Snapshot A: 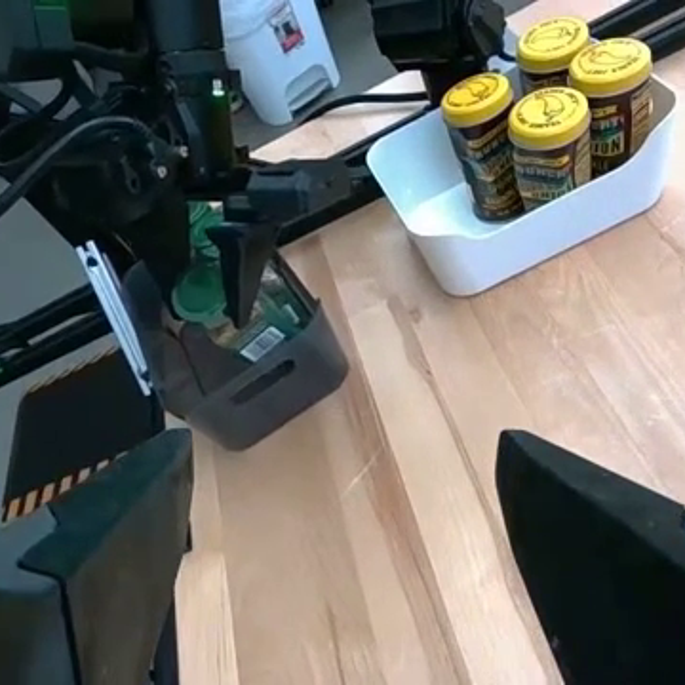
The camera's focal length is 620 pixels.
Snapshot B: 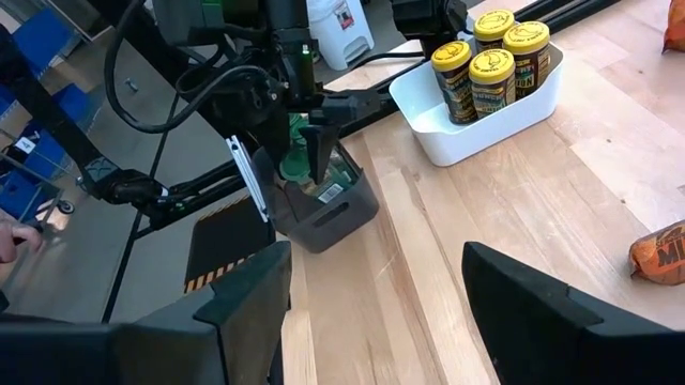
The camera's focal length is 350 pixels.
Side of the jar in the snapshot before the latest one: right.
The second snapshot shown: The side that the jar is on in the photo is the right.
